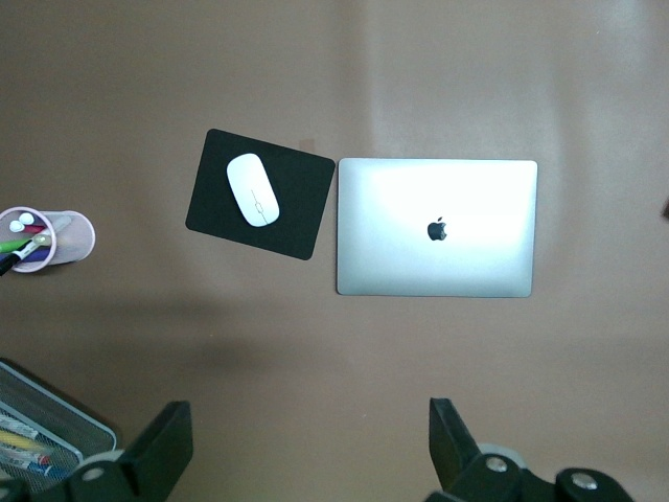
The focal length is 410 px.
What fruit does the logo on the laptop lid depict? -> Apple
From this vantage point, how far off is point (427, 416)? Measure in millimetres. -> 652 mm
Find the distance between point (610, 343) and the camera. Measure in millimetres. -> 635 mm
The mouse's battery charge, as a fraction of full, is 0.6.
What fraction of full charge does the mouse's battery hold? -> The mouse's battery charge is 0.6 of full.
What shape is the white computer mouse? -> An elongated oval
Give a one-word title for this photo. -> Workspace
